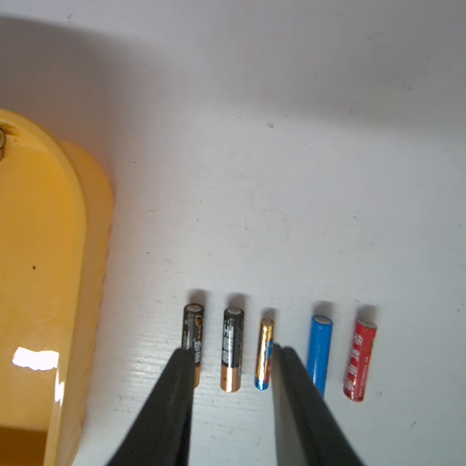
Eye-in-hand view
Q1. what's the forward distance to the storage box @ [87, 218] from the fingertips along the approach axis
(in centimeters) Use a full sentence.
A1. The remaining forward travel before the fingers are even with the storage box @ [87, 218] is 6.3 cm.

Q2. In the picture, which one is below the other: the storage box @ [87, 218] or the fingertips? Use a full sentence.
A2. In the picture, the fingertips are below the storage box @ [87, 218].

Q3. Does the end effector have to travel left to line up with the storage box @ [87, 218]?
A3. Yes.

